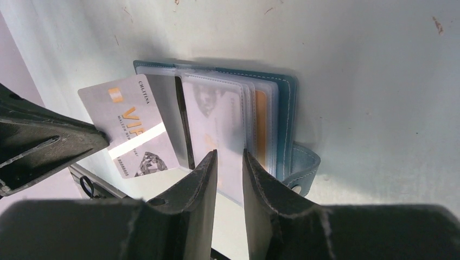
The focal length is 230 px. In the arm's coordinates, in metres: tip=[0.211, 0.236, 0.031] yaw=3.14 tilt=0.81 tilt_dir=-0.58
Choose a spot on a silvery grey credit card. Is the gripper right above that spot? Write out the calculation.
Silvery grey credit card: pixel (119, 100)
Spot straight below the gripper: (237, 151)
Offset right in the image ~ -0.096 m
Offset up in the image ~ 0.021 m
Image right, in the arm's axes = (cos(yaw), sin(yaw)) = (cos(3.14), sin(3.14)) = (-1.000, 0.002)
Image up, in the arm's axes = (-sin(yaw), cos(yaw)) = (-0.002, -1.000)
Move = offset right * image right + offset up * image up = -0.096 * (-1.000, 0.002) + 0.021 * (-0.002, -1.000) = (0.096, -0.021) m
Goal = tip + move = (0.211, 0.236) + (0.096, -0.021) = (0.307, 0.215) m
Length of the move = sqrt(0.096**2 + (-0.021)**2) = 0.098 m
Lined up (within 0.02 m)? 0.098 >= 0.02, so no
